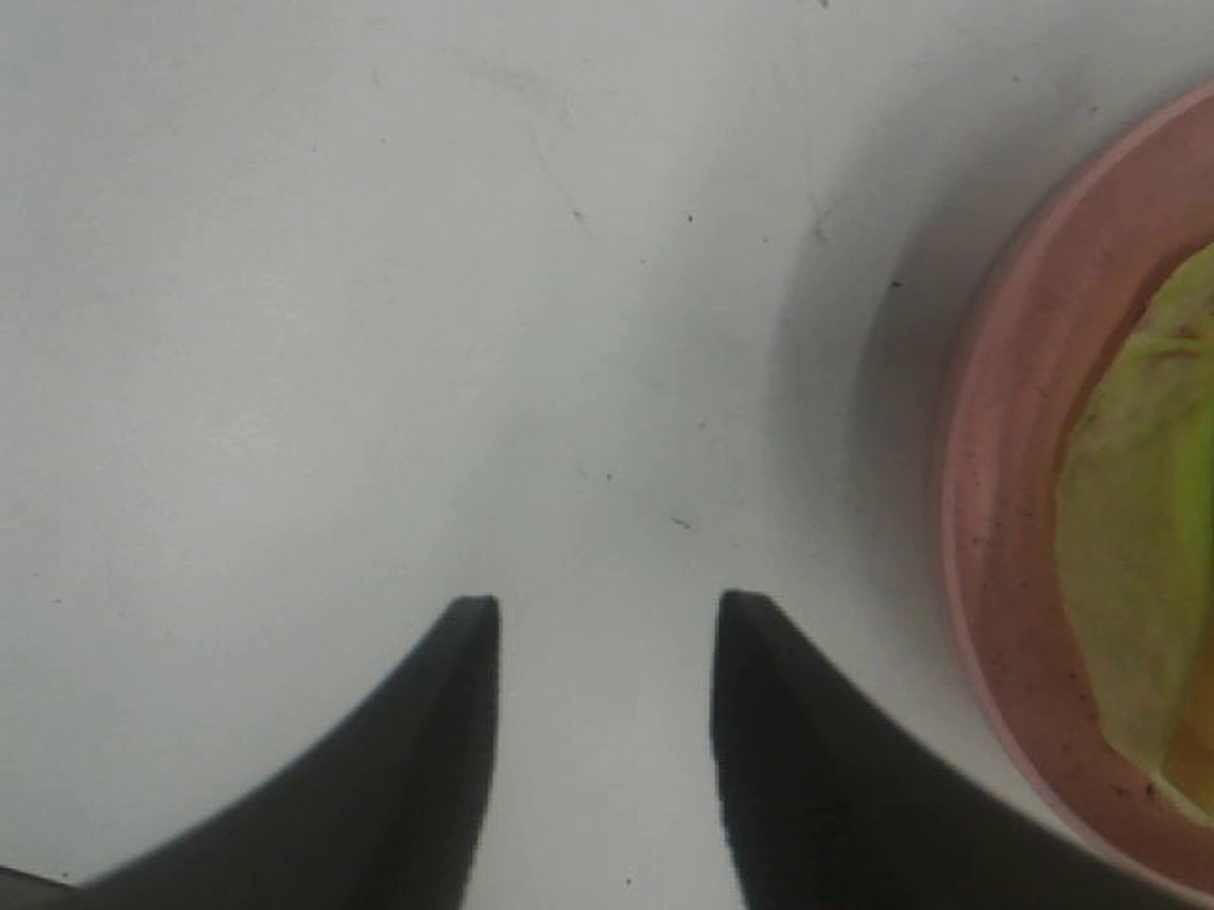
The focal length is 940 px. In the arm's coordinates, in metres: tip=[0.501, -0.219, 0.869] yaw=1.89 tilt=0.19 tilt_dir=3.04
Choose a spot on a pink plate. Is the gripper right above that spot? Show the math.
Pink plate: at (1068, 292)
Where the gripper would land: (558, 448)
Gap right in the image ≈ 0.129 m
Gap up in the image ≈ 0.040 m
Image right, in the arm's axes = (cos(yaw), sin(yaw)) = (cos(1.89), sin(1.89)) = (-0.314, 0.949)
Image up, in the arm's axes = (-sin(yaw), cos(yaw)) = (-0.949, -0.314)
Move = gap right · image right + gap up · image up = 0.129 · (-0.314, 0.949) + 0.040 · (-0.949, -0.314) = (-0.078, 0.110) m
Target = tip + move = (0.501, -0.219) + (-0.078, 0.110) = (0.423, -0.109) m
Distance to move = √((-0.078)² + 0.110²) = 0.135 m
Lined up (within 0.02 m)? 0.135 ≥ 0.02, so no
